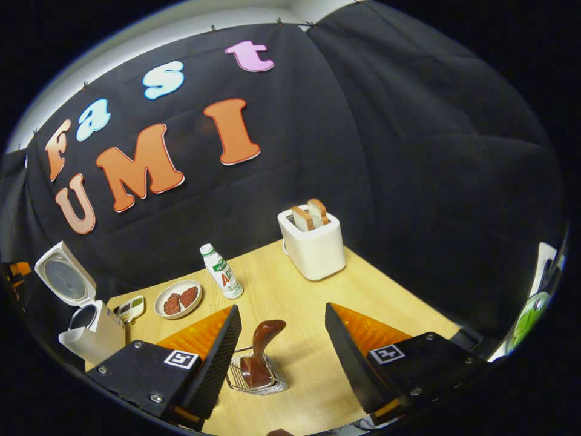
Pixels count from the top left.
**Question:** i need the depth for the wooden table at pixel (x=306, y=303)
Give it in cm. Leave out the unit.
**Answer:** 42.1

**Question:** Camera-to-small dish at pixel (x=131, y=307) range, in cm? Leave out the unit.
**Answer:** 49.5

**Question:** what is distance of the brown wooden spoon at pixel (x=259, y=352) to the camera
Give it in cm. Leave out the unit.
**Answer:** 18.5

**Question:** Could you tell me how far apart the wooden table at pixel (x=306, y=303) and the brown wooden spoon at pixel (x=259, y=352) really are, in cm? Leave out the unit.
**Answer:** 25.1

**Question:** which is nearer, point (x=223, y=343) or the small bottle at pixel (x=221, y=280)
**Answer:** point (x=223, y=343)

